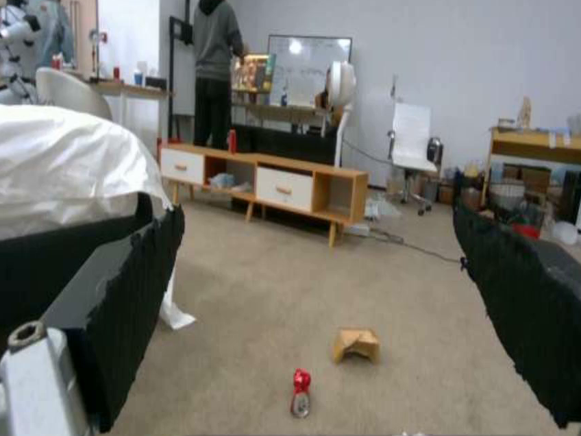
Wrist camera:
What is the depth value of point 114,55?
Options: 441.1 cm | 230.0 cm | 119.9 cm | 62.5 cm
441.1 cm

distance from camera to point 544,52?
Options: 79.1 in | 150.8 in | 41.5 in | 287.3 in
150.8 in

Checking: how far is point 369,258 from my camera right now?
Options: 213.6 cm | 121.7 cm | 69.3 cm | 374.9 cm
213.6 cm

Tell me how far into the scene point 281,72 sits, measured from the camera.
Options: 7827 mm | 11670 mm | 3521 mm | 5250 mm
5250 mm

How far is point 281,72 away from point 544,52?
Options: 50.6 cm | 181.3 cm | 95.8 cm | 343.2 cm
343.2 cm

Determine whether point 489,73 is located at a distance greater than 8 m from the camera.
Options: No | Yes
No

